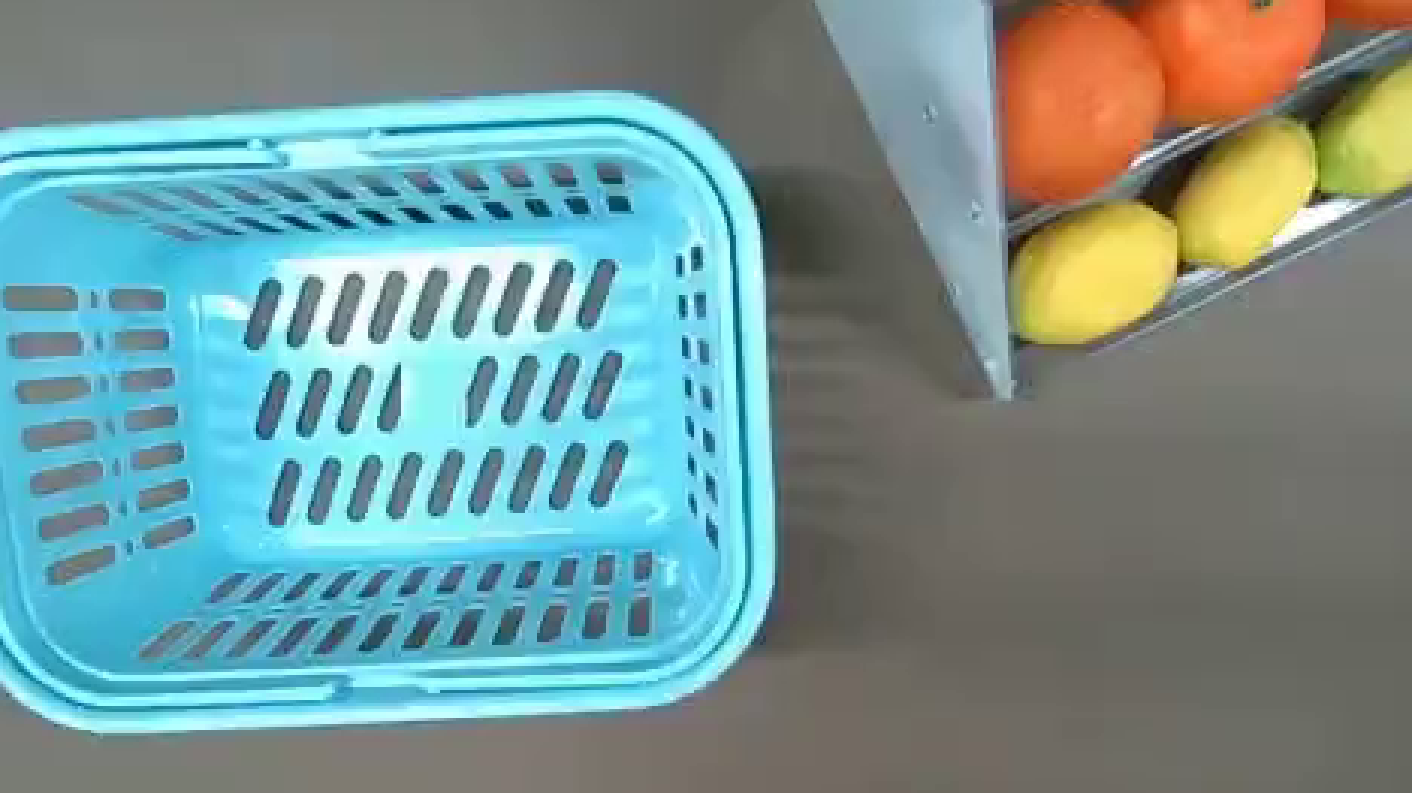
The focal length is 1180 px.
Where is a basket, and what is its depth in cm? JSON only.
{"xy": [342, 698], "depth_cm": 46.5}
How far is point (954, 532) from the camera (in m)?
0.629
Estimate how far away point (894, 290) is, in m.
0.606
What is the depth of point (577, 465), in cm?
62.3
